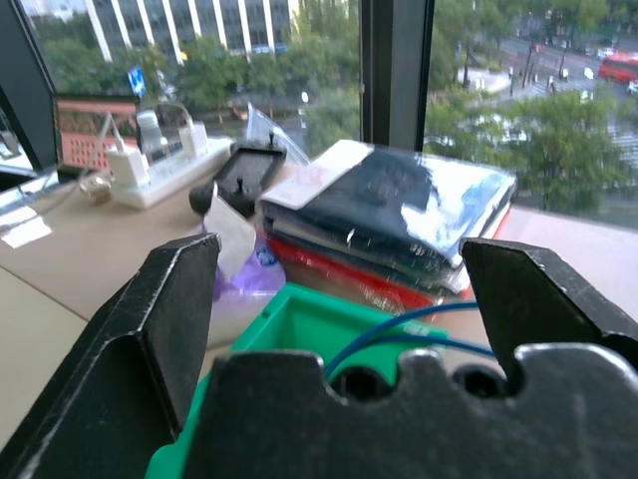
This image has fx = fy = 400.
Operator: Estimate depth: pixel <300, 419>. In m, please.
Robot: Estimated at 0.046 m.
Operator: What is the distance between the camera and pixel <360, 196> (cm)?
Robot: Roughly 44.0 cm.
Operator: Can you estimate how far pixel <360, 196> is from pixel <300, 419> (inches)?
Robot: About 15.9 in.
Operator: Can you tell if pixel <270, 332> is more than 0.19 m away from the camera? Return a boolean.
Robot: true
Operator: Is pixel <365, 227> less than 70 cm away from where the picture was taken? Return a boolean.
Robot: true
